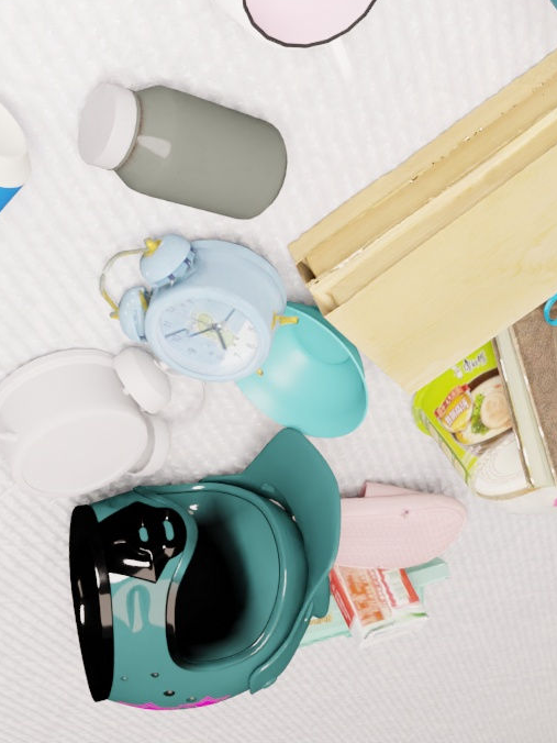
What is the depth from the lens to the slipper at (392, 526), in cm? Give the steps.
Edge pixels: (341, 520), (466, 520)
Physical span parallel to the image plane ≈ 12.1 cm
Apparent span = 466 - 341 = 125 px
Focal length ≈ 1010 px
Depth = focal length × physical span / apparent span = 1010 × 12.1 / 125 = 97.8 cm
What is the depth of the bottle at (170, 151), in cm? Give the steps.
Edge pixels: (80, 115), (283, 184)
Physical span parallel to the image plane ≈ 11.8 cm
Apparent span = √((283 - 80)² + (184 - 115)²) = 214 px
Depth = focal length × physical span / apparent span = 1010 × 11.8 / 214 = 55.7 cm
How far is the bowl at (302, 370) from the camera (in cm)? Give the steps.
Edge pixels: (269, 350), (366, 414)
Physical span parallel to the image plane ≈ 8.4 cm
Apparent span = √((366 - 269)² + (414 - 350)²) = 116 px
Depth = focal length × physical span / apparent span = 1010 × 8.4 / 116 = 73.1 cm
